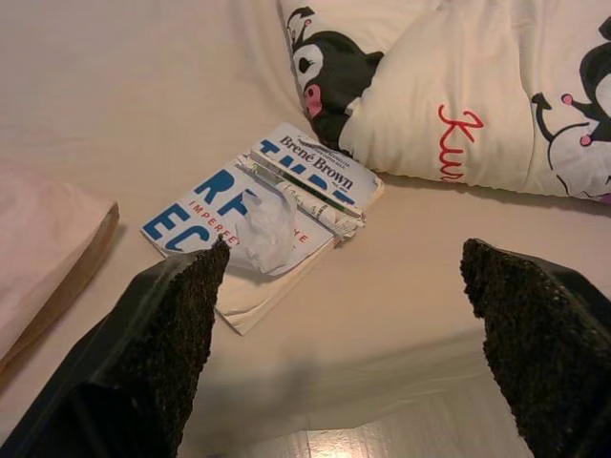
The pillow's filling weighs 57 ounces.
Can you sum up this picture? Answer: A gripper's two dark jaws reach over a pale bed-like surface holding a paperback with crumpled white material and a paper strip on top, near a cartoon-print pillow.
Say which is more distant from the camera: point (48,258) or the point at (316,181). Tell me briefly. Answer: The point at (316,181) is the farther one.
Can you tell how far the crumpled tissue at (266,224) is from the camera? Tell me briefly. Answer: Maybe 36.6 cm.
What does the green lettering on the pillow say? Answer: The lettering on the pillow is red, not green, and only part of it can be seen, starting with "Ku".
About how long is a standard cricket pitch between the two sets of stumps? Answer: About 20 metres (22 yards)
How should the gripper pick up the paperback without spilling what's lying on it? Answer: Clear the loose items off first.
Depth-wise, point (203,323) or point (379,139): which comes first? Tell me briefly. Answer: Point (203,323) is nearer.
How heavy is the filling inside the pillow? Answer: 57 ounces
